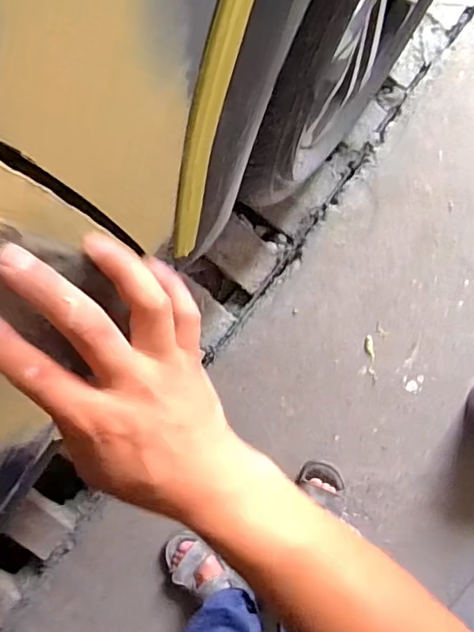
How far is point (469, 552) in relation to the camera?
1036mm

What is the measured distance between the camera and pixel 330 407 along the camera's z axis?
1075 mm

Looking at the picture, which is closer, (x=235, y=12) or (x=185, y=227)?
(x=235, y=12)

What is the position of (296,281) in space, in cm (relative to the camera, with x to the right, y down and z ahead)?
(12.7, -6.0, 111.2)

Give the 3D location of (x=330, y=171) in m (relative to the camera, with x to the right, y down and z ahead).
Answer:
(0.204, -0.292, 1.174)

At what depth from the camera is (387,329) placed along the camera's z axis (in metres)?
1.079

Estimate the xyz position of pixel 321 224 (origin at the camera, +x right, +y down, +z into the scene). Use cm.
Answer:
(18.0, -17.6, 113.0)

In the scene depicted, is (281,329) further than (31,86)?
Yes

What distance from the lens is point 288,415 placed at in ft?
3.496

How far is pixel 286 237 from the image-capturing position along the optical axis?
1163mm

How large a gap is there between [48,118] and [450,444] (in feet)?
3.409

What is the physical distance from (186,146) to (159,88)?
78mm

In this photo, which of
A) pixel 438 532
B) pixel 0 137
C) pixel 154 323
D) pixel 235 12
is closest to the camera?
pixel 0 137

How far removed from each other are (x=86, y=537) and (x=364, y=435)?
25.70 inches

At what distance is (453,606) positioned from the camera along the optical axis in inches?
37.40

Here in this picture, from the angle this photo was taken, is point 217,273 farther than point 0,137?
Yes

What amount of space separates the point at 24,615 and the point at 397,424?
2.952 feet

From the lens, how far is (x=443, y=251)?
3.612 ft

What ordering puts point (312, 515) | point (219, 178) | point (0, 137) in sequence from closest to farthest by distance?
point (0, 137) → point (312, 515) → point (219, 178)

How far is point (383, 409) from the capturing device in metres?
1.071

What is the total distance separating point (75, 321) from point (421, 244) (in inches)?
38.63

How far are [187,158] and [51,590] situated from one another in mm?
1056

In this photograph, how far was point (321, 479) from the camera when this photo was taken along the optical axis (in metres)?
1.042
